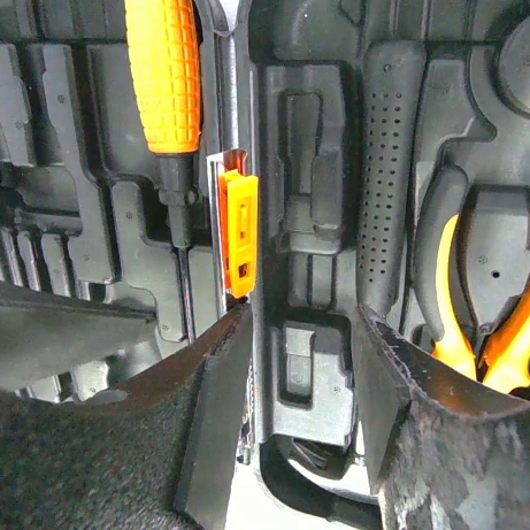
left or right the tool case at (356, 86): right
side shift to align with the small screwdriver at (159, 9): 5.1 cm left
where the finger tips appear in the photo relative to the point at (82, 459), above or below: above
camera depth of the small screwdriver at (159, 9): 15.9 cm
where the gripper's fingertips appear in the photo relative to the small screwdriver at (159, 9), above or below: below
